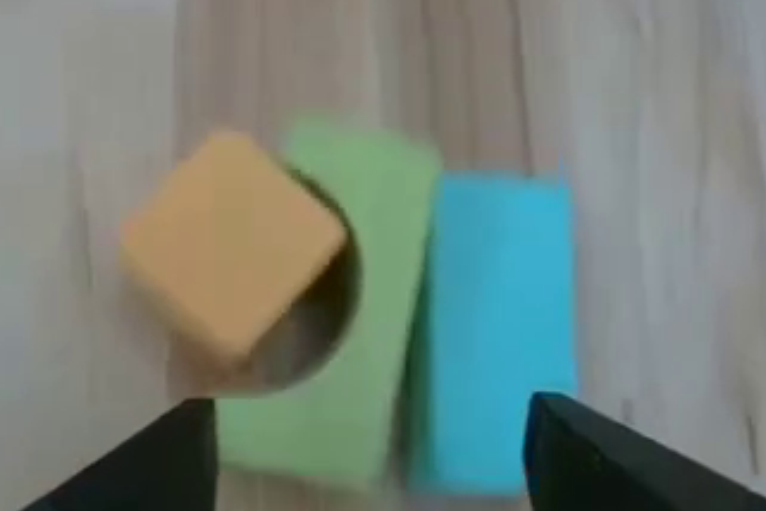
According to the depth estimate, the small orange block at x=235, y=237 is 5in from the camera.
